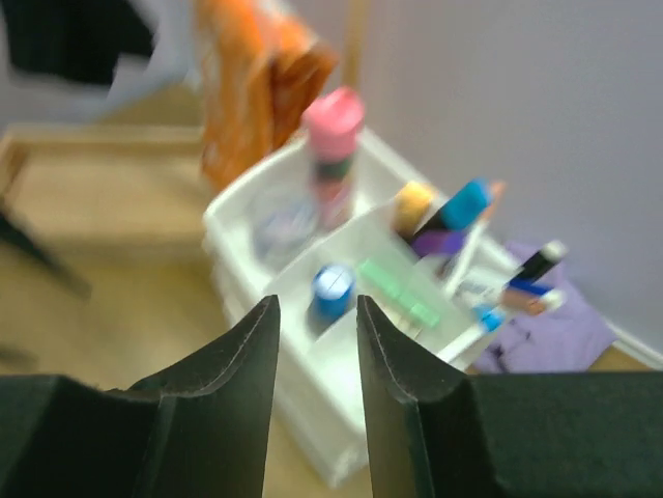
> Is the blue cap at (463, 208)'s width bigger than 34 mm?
no
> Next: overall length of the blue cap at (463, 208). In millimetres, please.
46 mm
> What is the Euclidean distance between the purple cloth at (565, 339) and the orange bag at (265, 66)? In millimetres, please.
496 mm
